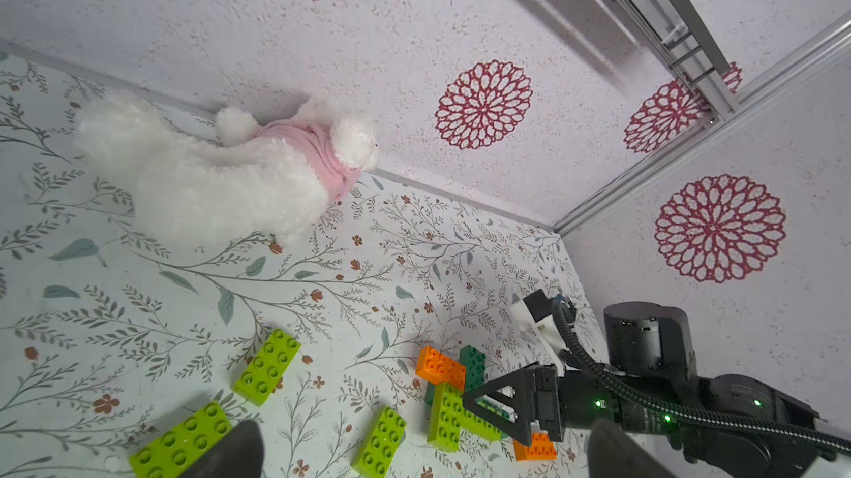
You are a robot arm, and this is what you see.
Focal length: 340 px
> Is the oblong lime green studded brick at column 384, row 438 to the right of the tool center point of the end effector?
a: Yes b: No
b
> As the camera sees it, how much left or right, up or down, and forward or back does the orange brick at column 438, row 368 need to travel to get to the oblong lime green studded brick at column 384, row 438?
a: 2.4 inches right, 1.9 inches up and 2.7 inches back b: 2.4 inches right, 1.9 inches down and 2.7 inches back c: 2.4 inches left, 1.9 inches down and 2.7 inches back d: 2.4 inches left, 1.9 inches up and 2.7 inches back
c
